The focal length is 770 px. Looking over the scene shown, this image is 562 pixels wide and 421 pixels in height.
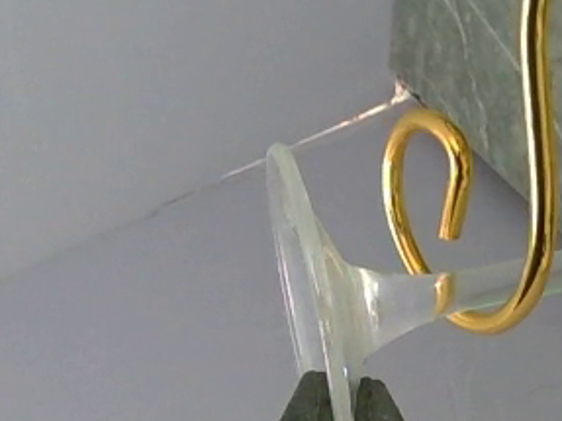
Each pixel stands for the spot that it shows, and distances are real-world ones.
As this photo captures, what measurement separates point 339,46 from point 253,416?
12.18 inches

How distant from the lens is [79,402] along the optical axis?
52.2 centimetres

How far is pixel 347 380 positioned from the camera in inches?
5.20

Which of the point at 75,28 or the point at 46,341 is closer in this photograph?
the point at 75,28

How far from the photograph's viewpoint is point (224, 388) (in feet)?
1.711

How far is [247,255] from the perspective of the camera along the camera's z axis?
0.600 meters

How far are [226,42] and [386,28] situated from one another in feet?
0.494

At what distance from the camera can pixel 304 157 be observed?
2.210 feet

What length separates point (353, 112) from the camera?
27.52 inches

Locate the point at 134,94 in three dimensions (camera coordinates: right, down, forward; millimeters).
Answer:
(-103, -81, 568)

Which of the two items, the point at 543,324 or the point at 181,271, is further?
the point at 181,271

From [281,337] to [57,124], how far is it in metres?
0.213

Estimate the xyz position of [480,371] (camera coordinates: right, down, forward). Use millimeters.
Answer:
(139, 112, 517)

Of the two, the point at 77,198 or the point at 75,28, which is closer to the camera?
the point at 75,28

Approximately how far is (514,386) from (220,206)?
276 mm

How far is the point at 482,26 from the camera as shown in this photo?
54.6cm

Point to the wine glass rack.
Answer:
(531,106)

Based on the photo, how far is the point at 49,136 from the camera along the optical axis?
55.3 centimetres
